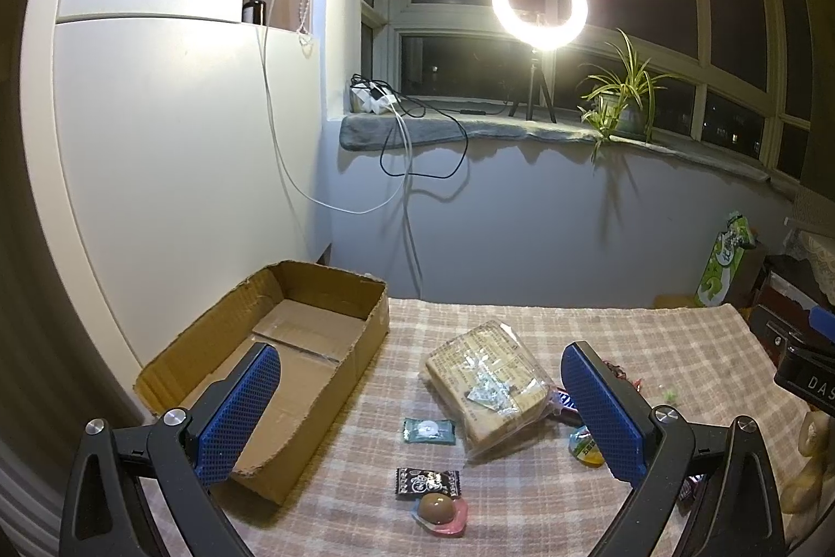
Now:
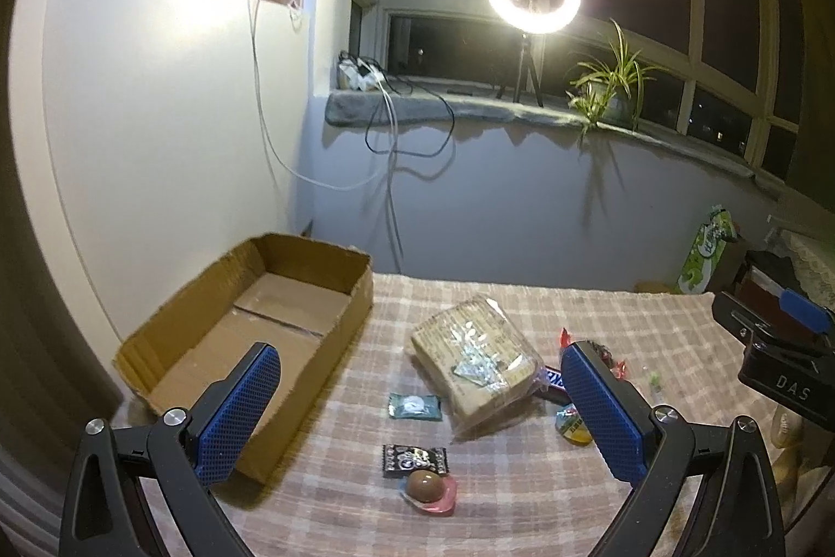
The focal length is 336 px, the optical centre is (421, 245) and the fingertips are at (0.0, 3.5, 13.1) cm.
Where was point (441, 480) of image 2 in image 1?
[452, 503]
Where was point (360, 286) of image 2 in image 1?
[376, 313]
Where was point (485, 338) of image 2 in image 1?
[498, 363]
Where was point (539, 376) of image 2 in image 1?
[552, 400]
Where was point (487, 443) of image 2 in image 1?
[500, 466]
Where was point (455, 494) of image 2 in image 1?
[466, 516]
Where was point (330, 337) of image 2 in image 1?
[346, 362]
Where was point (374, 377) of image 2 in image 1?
[389, 402]
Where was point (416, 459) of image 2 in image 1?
[429, 482]
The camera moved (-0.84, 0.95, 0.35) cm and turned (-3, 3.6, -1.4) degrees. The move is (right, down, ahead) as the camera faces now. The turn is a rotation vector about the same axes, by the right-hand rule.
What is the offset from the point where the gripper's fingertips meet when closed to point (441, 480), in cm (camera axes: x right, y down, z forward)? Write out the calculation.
Same point in image 1: (452, 503)
Lens distortion: too large to triangulate
Depth by eye ≈ 19.9 cm
Right of the camera ≈ 1.4 cm
Down from the camera ≈ 17.0 cm
Offset = (right, down, depth) − fingertips = (1.4, 17.0, 19.9) − (0.0, 3.5, 13.1) = (1.4, 13.5, 6.8) cm
If I closed now, would that point be between the fingertips? no
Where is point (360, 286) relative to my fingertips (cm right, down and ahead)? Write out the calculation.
Same point in image 1: (376, 313)
Lens distortion: small
Corrected for the turn = (376, 313) rotated by (3, -3.6, 1.4) degrees = (353, 294)
Disparity in y = 294 − 286 = 8 px, too small to triangulate
Depth by eye ≈ 31.8 cm
Right of the camera = (x − centre x) × depth ÷ focal length = (360 − 421) × 31.8 ÷ 336 = -5.8 cm
Down from the camera = (y − centre y) × depth ÷ focal length = (286 − 245) × 31.8 ÷ 336 = 3.9 cm
Offset = (right, down, depth) − fingertips = (-5.8, 3.9, 31.8) − (0.0, 3.5, 13.1) = (-5.8, 0.4, 18.7) cm
If I closed now, would that point be between the fingertips? no
